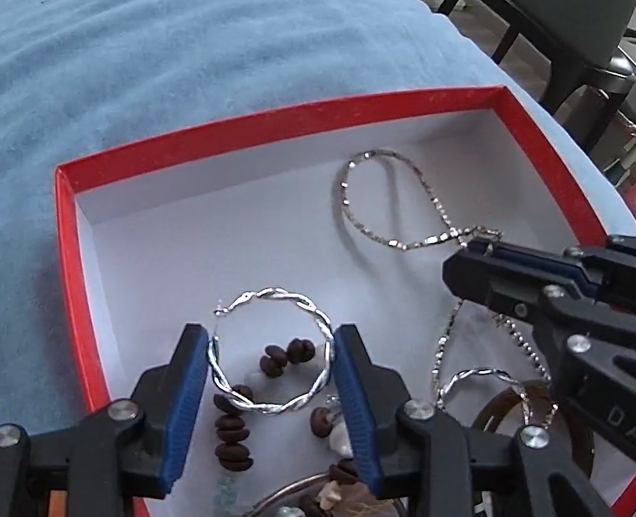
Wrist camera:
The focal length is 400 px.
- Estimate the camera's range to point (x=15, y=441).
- About 5.8 centimetres.
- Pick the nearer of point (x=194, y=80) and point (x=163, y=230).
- Pretty sure it's point (x=163, y=230).
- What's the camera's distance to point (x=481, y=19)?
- Point (x=481, y=19) sits about 151.4 centimetres away.
